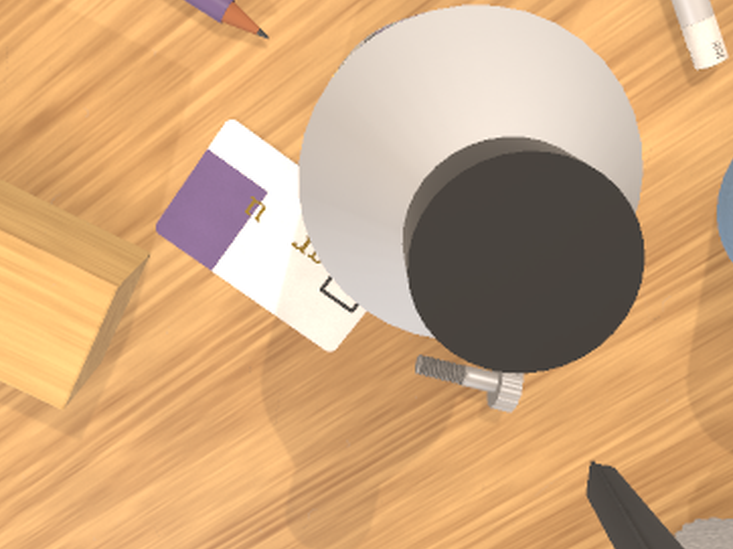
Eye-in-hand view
### Based on this photo, what's the distance between the card at (258, 233) and the bolt at (476, 377)? Don't use digits.
ten centimetres

### Which one is more distant from the lens: the bottle at (495, 209) or the battery at (691, 1)?
the battery

### Is the bolt at (476, 377) out past 20 centimetres from the camera? Answer yes or no.
yes

### Give the depth of the card at (258, 233) relative to the camera. Don't use digits.
twenty-eight centimetres

